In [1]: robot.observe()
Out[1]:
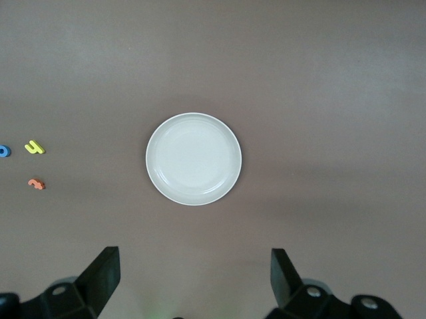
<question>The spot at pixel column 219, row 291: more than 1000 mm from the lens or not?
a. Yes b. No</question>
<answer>b</answer>
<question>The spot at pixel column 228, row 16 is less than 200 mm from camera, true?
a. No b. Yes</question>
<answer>a</answer>
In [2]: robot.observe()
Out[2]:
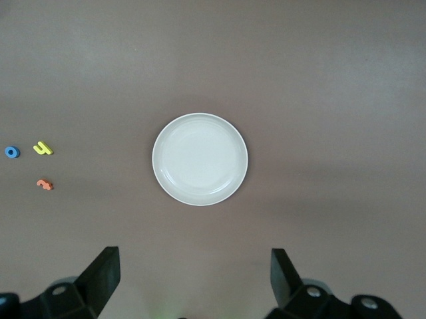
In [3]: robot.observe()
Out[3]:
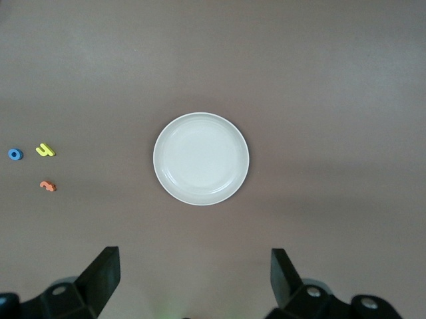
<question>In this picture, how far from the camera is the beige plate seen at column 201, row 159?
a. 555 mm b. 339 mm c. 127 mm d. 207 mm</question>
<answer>a</answer>
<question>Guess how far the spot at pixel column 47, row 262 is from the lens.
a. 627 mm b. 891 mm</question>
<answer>a</answer>
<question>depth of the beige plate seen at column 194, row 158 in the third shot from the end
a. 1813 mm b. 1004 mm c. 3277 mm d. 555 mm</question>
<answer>d</answer>
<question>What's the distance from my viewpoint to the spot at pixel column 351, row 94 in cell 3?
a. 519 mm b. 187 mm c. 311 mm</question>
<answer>a</answer>
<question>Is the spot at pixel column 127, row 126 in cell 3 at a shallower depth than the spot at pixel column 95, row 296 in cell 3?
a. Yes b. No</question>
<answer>b</answer>
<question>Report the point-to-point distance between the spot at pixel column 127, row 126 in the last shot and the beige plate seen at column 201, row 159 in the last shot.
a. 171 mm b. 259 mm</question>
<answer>a</answer>
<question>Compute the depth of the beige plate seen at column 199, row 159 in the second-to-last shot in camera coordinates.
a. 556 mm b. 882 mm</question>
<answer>a</answer>
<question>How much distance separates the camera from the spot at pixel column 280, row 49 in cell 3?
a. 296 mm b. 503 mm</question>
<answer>b</answer>
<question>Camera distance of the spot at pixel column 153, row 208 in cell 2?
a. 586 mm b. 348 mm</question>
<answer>a</answer>
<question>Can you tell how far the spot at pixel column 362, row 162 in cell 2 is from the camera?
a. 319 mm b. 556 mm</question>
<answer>b</answer>
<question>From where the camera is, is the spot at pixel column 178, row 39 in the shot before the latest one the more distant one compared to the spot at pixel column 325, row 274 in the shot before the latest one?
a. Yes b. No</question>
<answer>b</answer>
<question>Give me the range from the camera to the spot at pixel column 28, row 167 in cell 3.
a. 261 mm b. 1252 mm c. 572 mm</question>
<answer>c</answer>
